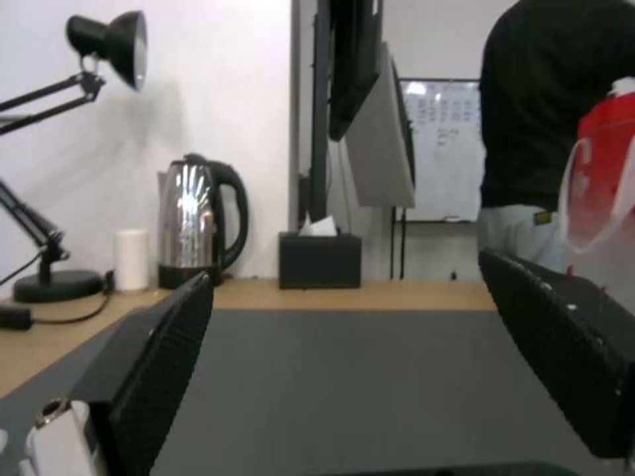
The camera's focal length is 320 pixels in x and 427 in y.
Does the mat @ (344, 385) appear closer to the camera than the point at (587, 175) in this picture? (yes/no)
yes
i need the depth for the point at (607, 118)
Roughly is fine.
18 in
The point at (541, 212) further away than the point at (450, 108)? (yes/no)
no
checking depth order, the point at (467, 26) or the point at (488, 313) nearer the camera?
the point at (488, 313)
